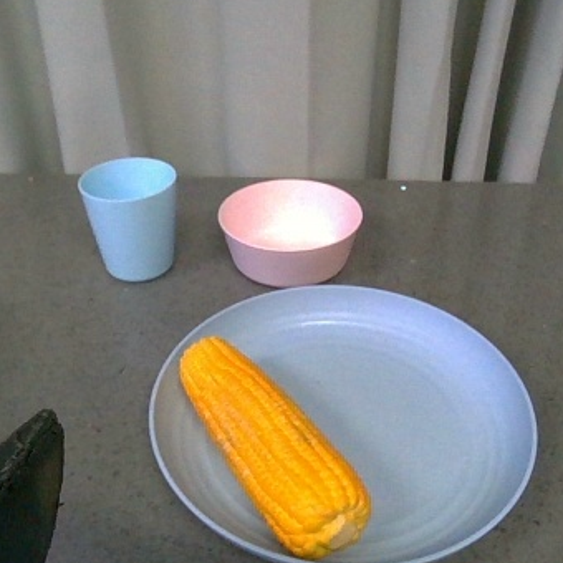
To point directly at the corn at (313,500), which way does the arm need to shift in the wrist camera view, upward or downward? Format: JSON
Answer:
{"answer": "down"}
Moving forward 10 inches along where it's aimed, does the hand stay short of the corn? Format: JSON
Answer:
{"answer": false}
